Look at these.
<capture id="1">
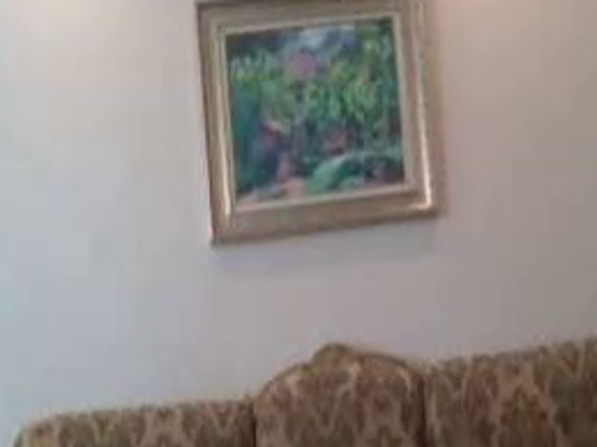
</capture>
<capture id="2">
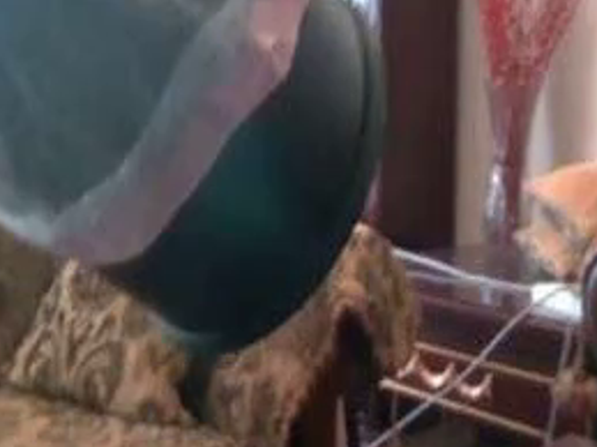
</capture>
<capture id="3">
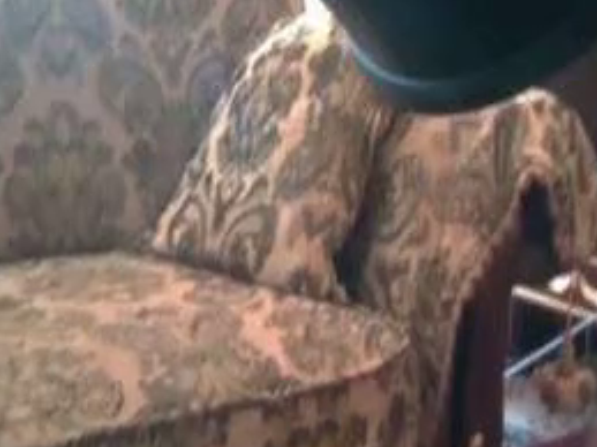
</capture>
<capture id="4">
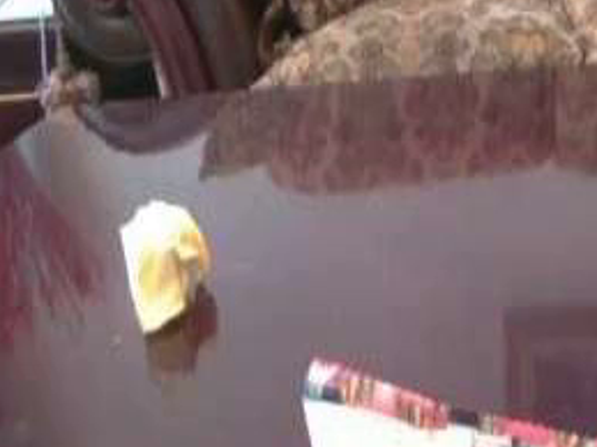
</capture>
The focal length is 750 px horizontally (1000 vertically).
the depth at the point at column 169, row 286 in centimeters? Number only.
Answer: 42
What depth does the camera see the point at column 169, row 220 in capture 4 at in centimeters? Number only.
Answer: 42
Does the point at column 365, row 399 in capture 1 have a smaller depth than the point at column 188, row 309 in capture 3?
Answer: No.
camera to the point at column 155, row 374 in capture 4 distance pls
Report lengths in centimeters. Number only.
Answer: 38
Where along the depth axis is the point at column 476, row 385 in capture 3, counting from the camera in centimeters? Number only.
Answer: 97
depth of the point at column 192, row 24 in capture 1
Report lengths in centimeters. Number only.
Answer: 282
